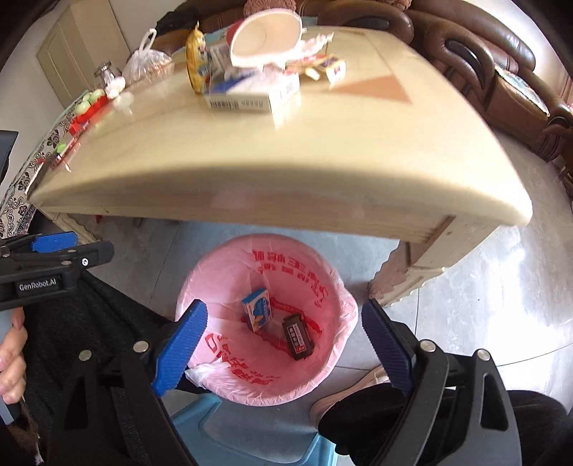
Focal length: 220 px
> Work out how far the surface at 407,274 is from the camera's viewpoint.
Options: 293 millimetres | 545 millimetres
293 millimetres
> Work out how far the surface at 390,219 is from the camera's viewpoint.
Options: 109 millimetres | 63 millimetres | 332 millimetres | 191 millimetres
191 millimetres
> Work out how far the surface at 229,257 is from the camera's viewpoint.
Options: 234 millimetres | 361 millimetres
361 millimetres
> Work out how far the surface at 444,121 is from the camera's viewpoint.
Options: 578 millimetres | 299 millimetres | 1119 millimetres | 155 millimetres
155 millimetres
